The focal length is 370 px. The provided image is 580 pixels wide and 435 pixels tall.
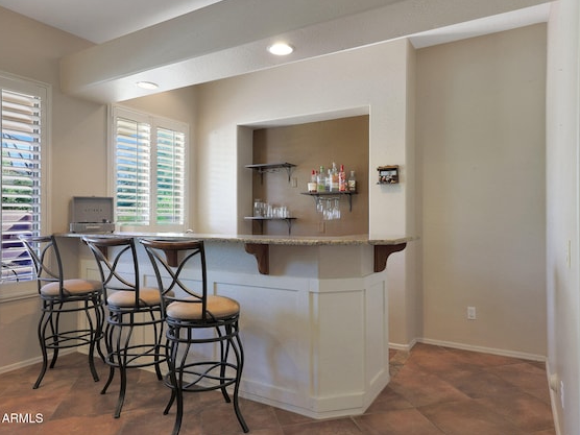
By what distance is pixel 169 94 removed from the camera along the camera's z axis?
15.1 ft

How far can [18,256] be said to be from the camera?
126 inches

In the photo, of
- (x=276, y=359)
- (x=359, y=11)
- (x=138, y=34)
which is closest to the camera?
(x=359, y=11)

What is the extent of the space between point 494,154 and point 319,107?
5.95 ft

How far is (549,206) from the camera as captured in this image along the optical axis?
2.84 meters

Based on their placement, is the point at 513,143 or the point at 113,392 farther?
the point at 513,143

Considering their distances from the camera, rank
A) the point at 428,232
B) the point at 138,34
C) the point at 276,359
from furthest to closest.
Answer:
the point at 428,232 → the point at 138,34 → the point at 276,359

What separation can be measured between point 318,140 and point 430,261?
1849 millimetres

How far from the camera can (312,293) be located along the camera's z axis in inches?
92.8

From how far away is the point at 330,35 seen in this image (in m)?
2.35

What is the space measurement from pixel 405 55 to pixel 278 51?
1565 mm

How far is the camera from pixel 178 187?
4742 millimetres

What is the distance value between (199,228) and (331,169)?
1.93m

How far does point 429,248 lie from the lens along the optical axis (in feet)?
12.4

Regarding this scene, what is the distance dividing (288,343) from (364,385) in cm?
56

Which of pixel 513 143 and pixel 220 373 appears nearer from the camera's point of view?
pixel 220 373

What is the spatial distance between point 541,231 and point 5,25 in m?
4.87

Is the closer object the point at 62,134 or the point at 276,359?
the point at 276,359

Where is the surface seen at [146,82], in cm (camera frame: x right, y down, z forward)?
(-122, -115, 325)

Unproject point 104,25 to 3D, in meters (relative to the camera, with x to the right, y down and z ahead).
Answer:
(-1.66, -1.72, 3.43)

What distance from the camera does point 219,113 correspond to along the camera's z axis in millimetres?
4834

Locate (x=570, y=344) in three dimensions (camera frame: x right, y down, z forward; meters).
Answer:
(1.21, 0.55, 1.58)

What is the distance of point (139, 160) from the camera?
4.21 metres
